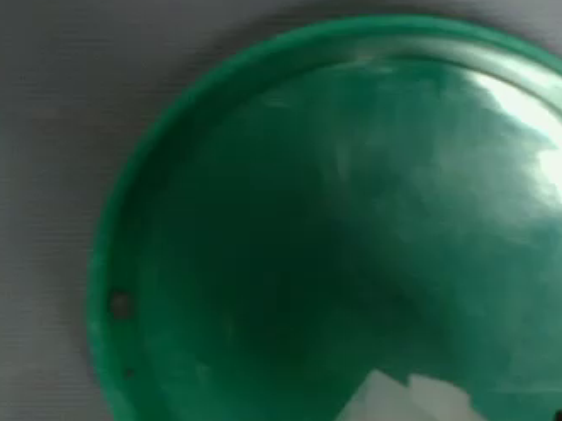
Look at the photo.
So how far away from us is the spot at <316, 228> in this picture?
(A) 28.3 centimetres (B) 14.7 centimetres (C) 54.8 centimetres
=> B
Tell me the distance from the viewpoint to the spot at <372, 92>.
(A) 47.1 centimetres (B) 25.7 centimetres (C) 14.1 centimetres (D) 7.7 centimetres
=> C
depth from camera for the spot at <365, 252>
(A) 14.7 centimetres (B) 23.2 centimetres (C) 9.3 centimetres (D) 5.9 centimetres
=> A
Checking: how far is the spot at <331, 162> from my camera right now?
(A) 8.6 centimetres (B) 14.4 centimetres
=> B
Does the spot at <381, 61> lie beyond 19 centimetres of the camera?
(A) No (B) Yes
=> A
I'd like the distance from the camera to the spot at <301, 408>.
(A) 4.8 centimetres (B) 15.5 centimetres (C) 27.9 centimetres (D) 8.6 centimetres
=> B
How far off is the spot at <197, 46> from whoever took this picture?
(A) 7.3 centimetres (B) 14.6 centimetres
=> B
